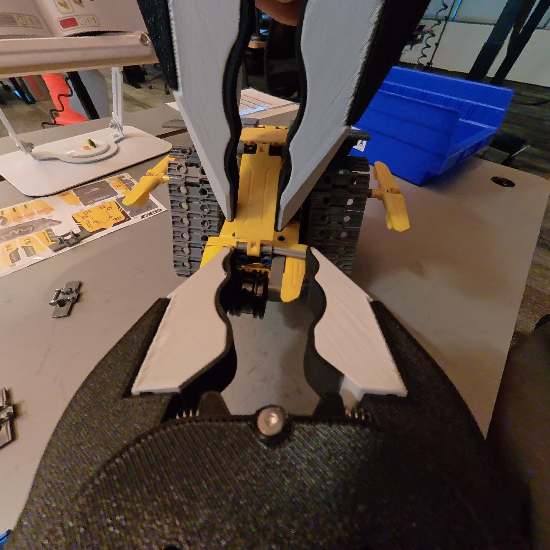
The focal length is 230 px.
Identify the one closer to the camera: the surface at (113,72) or the surface at (224,24).
The surface at (224,24).
Identify the one closer to the camera: the surface at (196,49) or the surface at (395,512).
The surface at (395,512).
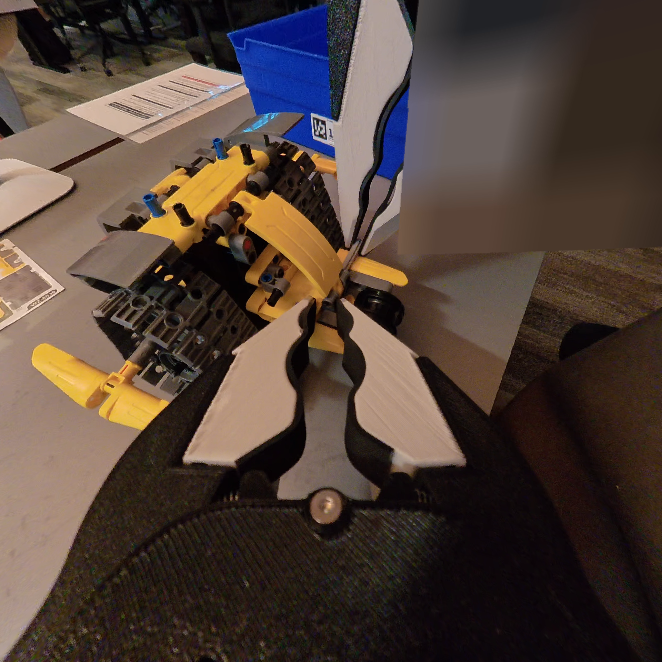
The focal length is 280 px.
Identify the one closer to the camera: the surface at (173,219) or the surface at (115,77).
The surface at (173,219).
Identify the one closer to the camera: the surface at (2,389) or the surface at (355,317).
The surface at (355,317).
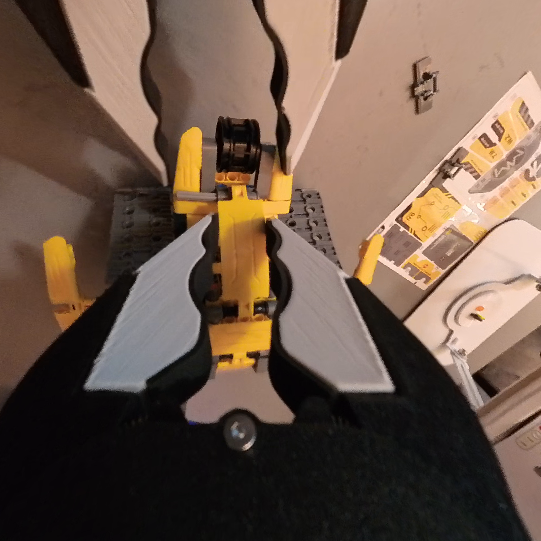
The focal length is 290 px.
Identify the one closer to the camera: the surface at (508,200) or the surface at (102,106).
The surface at (102,106).
Identify the one closer to the camera: the surface at (348,139) or the surface at (110,36).
The surface at (110,36).
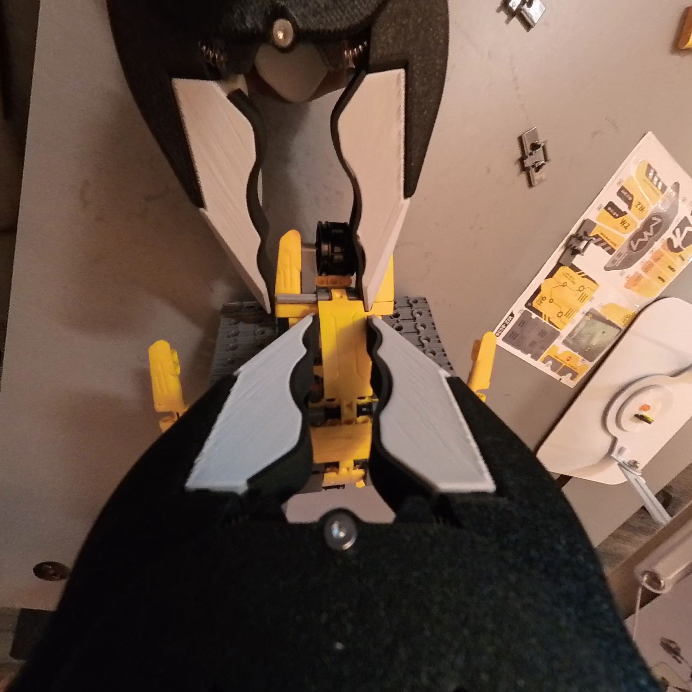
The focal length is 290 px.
Identify the one closer to the camera: the surface at (497,368) or the surface at (61,132).
The surface at (61,132).
Identify the one closer to the camera: the surface at (327,174) or the surface at (549,348).
The surface at (327,174).
